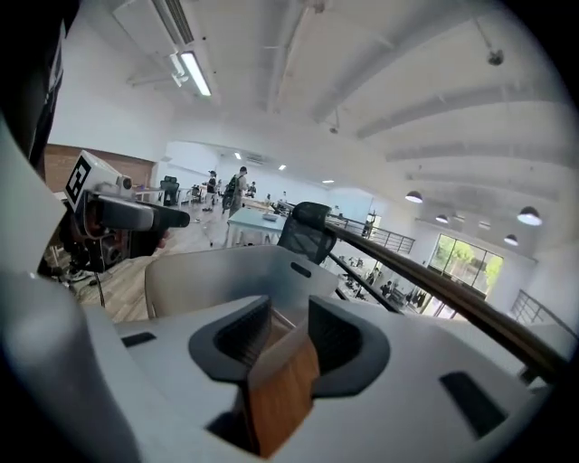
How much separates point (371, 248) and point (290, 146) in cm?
366.0

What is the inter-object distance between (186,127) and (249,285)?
435.3cm

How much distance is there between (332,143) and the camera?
3577mm

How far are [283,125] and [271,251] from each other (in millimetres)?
3941

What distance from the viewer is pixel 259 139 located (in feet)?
10.45

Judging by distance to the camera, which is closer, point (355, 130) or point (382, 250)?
point (382, 250)

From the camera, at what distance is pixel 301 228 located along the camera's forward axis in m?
1.00

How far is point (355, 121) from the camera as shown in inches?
111.57

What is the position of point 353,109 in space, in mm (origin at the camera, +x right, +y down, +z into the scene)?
(1490, -2777, 2422)

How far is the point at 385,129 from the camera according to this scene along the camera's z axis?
2497 mm

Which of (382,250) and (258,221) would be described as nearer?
(382,250)

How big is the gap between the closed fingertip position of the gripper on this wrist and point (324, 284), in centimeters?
28.6

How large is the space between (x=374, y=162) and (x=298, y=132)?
2.75 metres

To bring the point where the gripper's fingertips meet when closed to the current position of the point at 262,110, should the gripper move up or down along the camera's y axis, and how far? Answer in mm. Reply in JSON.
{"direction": "up", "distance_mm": 3129}

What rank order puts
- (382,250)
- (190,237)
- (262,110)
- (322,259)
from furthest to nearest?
(262,110), (190,237), (322,259), (382,250)

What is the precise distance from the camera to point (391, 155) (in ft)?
11.83

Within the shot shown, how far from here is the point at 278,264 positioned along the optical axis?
0.44 m

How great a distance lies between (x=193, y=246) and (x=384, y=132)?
5.16m

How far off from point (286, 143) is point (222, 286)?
3.92 m

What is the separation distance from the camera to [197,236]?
2.45m

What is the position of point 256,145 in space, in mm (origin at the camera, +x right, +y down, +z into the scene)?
(-887, -2198, 3231)

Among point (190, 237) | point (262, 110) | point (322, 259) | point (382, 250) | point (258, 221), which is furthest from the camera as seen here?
point (262, 110)

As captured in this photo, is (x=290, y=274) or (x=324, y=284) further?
(x=290, y=274)

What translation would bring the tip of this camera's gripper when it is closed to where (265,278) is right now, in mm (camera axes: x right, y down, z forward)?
(-75, 119, 328)

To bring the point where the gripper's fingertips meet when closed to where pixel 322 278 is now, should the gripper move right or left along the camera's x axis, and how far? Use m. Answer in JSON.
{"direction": "right", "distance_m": 0.098}

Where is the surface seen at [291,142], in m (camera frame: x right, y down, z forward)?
(0.051, -2.358, 3.388)

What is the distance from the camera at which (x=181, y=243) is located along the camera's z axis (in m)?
2.00
